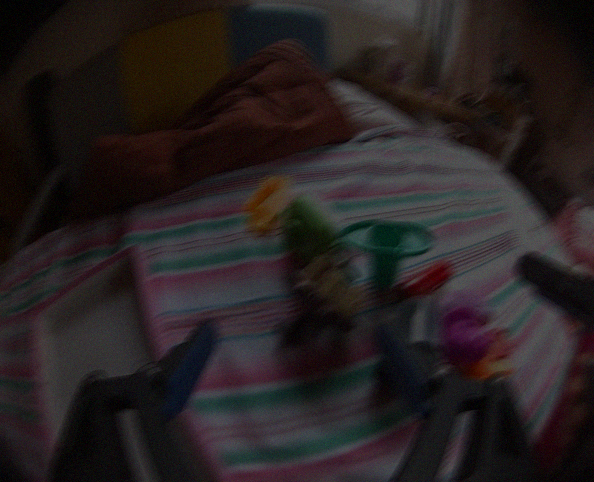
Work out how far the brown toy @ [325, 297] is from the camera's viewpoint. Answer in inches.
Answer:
5.7
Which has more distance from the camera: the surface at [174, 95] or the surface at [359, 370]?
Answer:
surface at [174, 95]
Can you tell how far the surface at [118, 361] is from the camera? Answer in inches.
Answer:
5.7
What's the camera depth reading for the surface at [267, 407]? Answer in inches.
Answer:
5.6
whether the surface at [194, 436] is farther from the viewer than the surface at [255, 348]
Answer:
No.
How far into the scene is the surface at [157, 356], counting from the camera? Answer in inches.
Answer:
6.0
